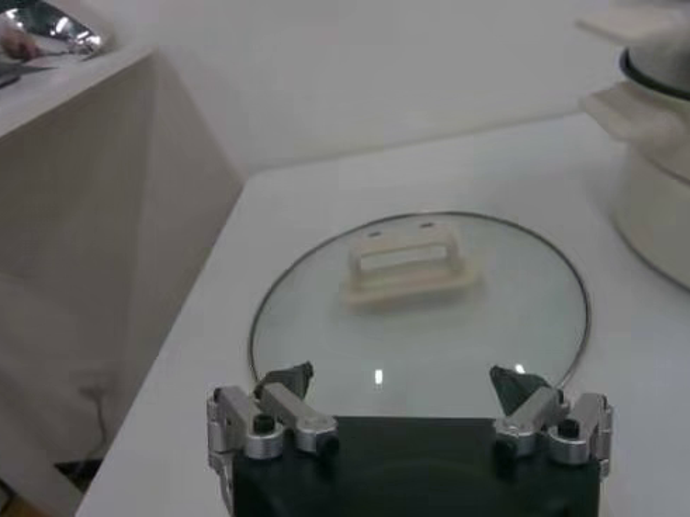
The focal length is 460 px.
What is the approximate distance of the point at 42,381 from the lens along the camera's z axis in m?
1.048

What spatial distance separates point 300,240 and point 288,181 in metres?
0.163

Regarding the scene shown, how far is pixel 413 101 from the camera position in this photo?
2.103ft

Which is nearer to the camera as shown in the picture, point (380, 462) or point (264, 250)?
point (380, 462)

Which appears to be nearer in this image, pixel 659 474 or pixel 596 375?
pixel 659 474

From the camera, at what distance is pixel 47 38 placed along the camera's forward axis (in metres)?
0.554

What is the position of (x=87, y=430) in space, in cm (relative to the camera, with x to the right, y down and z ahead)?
(-60.9, 40.9, 114.8)

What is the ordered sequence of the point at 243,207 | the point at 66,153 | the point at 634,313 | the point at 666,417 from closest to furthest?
the point at 666,417
the point at 634,313
the point at 243,207
the point at 66,153

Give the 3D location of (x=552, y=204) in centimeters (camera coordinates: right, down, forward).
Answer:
(21.7, -5.6, 46.4)

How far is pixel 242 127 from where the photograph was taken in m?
0.684

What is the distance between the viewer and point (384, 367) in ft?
1.131

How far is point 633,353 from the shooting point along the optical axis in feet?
0.984

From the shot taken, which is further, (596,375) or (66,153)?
(66,153)

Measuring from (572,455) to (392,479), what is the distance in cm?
5.4

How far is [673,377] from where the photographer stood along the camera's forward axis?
0.911ft

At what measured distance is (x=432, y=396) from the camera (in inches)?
12.34

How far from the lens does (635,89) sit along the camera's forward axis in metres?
0.304

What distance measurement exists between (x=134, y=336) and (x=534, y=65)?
2.820ft

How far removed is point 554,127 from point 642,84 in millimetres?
330

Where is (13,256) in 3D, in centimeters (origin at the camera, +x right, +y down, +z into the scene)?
(-57.4, -0.4, 85.0)

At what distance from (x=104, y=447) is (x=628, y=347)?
124.8cm

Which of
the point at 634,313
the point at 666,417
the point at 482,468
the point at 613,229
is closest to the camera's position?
the point at 482,468

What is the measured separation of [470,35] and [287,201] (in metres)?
0.320
